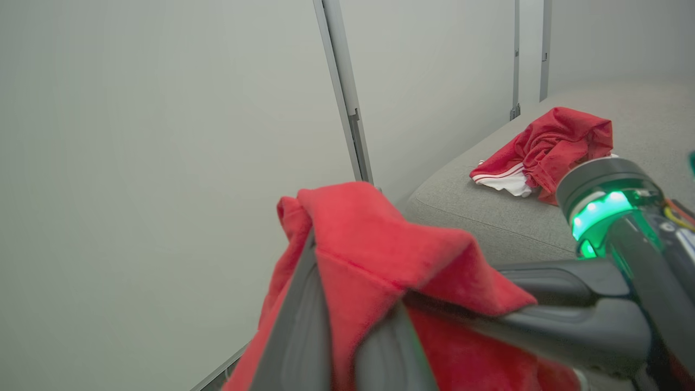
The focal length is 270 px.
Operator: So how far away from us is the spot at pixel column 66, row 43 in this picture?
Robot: The distance between the lens and the spot at pixel column 66, row 43 is 14.0 inches.
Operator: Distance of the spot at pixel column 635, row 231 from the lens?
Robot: The scene depth at the spot at pixel column 635, row 231 is 3.8 inches.
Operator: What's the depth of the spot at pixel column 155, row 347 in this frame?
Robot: The distance from the camera to the spot at pixel column 155, row 347 is 20.1 inches.
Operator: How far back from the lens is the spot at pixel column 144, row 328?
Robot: The spot at pixel column 144, row 328 is at a depth of 19.4 inches.
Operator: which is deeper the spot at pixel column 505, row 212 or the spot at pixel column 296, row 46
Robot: Of the two, the spot at pixel column 505, row 212 and the spot at pixel column 296, row 46, the farther is the spot at pixel column 296, row 46.
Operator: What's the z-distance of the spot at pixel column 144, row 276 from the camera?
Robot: The distance from the camera to the spot at pixel column 144, row 276 is 18.8 inches.
